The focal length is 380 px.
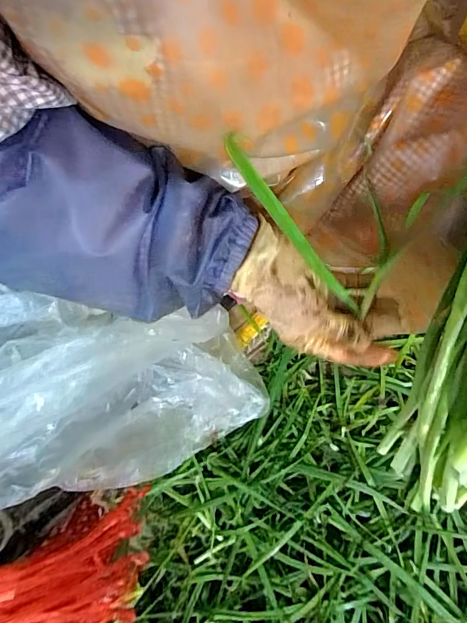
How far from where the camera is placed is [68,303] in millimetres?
343

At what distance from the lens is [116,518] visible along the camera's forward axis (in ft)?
1.671

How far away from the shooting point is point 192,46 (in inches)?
6.03

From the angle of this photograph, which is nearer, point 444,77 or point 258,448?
point 444,77

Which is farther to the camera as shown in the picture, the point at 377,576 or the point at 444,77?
the point at 377,576

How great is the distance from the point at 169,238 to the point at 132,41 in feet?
0.423

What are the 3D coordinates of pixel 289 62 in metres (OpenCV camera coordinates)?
(0.029, -0.134, 0.178)

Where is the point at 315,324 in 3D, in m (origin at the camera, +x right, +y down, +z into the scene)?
(0.065, 0.007, 0.293)

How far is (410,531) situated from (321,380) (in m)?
0.224

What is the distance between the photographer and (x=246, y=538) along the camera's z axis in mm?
597

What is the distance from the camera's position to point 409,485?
583mm

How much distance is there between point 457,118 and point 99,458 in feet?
1.511

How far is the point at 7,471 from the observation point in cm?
37.8

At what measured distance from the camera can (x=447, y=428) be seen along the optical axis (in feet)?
0.741

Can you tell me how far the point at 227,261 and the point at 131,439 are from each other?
0.271 meters

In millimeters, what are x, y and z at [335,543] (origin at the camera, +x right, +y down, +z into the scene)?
(152, 309, 607)

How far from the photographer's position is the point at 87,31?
0.492 feet

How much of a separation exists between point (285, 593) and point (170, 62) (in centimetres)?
64.4

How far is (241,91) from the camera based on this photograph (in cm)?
17.5

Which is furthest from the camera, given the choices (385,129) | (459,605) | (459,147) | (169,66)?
(459,605)

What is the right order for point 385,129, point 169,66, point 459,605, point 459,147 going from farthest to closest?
point 459,605
point 385,129
point 459,147
point 169,66

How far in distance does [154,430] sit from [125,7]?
42.9cm

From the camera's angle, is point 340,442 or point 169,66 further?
point 340,442
